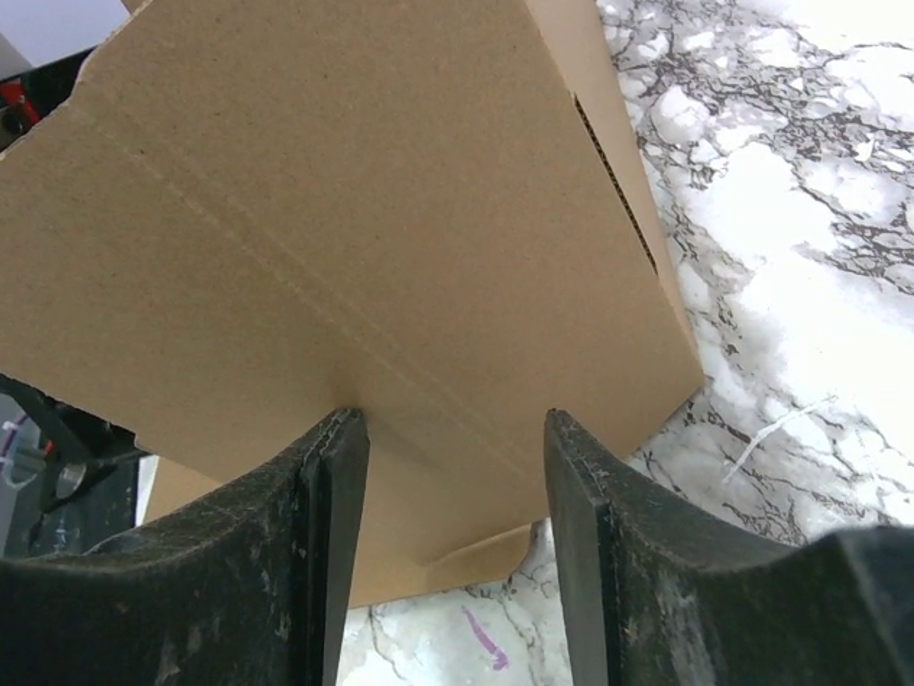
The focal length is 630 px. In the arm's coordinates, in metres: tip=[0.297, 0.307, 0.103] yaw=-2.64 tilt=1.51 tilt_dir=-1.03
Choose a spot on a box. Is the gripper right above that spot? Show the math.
Box: at (320, 219)
Going straight down, the gripper lands at: (593, 533)
Offset right in the picture ≈ 0.007 m (as if seen from straight overhead; perspective puts the point's pixel left of the landing spot)
Offset up in the picture ≈ 0.012 m
Picture right, in the arm's axes = (cos(yaw), sin(yaw)) = (cos(-2.64), sin(-2.64)) = (-0.877, -0.481)
Picture up, in the arm's axes = (-sin(yaw), cos(yaw)) = (0.481, -0.877)
Move = offset right × picture right + offset up × picture up = 0.007 × (-0.877, -0.481) + 0.012 × (0.481, -0.877) = (0.000, -0.014) m
Target = tip + move = (0.297, 0.307) + (0.000, -0.014) = (0.297, 0.293) m
Distance to move = √(0.000² + (-0.014)²) = 0.014 m
Lined up (within 0.02 m)? 0.014 < 0.02, so yes
